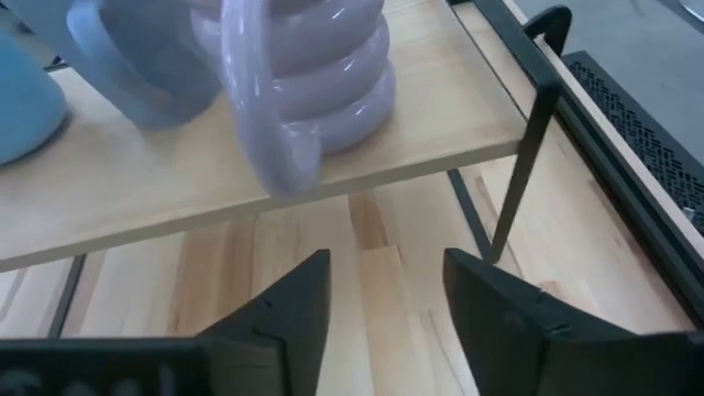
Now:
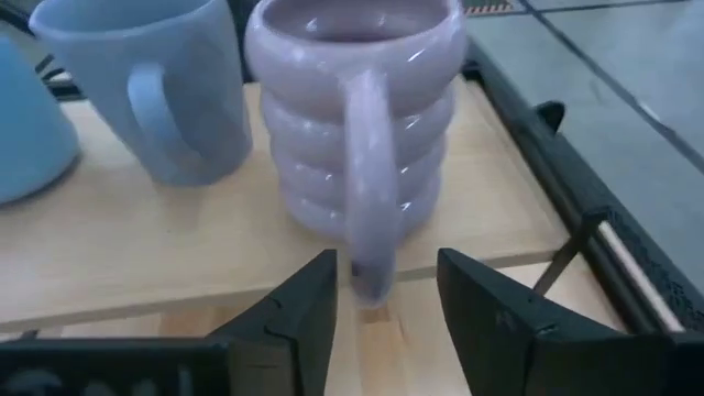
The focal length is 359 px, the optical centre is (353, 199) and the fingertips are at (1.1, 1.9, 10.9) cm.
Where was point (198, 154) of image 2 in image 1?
[166, 93]
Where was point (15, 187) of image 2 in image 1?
[14, 147]
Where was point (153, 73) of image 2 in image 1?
[88, 6]
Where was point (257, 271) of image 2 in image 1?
[229, 191]
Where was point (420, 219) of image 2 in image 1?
[379, 123]
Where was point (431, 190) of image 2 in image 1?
[385, 90]
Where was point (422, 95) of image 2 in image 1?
out of view
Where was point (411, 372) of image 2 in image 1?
[410, 293]
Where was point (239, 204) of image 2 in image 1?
[212, 137]
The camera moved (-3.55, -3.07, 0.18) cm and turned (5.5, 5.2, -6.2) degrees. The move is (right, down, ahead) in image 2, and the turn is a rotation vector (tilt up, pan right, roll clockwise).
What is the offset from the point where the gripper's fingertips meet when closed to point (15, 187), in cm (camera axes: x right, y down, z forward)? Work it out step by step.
In image 1: (14, 147)
Lens distortion: small
Corrected for the turn = (14, 147) rotated by (-5.5, -5.2, 6.2) degrees = (-41, 138)
Shift in x = -41 - 15 = -56 px
Pixels from centre = -41 - 353 = -394 px
Depth = (focal length * move right - pixels from centre * move ahead) / shift = (359 * (-3.55) - (-394) * 0.18) / (-56) = (-1274.45 - (-70.92)) / (-56) = -1203.53 / (-56) = 21.5 cm
Right of the camera ~ -20.5 cm
Down from the camera ~ -0.7 cm
From the fingertips = (right, down, depth) - fingertips = (-20.5, -0.7, 21.5) - (1.1, 1.9, 10.9) = (-21.6, -2.6, 10.6) cm
Between the fingers? no
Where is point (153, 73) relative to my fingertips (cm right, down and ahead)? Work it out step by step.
In image 1: (88, 6)
Lens distortion: small
Corrected for the turn = (88, 6) rotated by (-5.5, -5.2, 6.2) degrees = (71, 7)
Shift in x = 71 - 153 = -82 px
Pixels from centre = 71 - 353 = -282 px
Depth = (focal length * move right - pixels from centre * move ahead) / shift = (359 * (-3.55) - (-282) * 0.18) / (-82) = (-1274.45 - (-50.76)) / (-82) = -1223.69 / (-82) = 14.9 cm
Right of the camera = (x - centre x) * depth / focal length = (153 - 353) * 14.9 / 359 = -8.3 cm
Down from the camera = (y - centre y) * depth / focal length = (73 - 199) * 14.9 / 359 = -5.2 cm
From the fingertips = (right, down, depth) - fingertips = (-8.3, -5.2, 14.9) - (1.1, 1.9, 10.9) = (-9.4, -7.1, 4.0) cm
Between the fingers? no
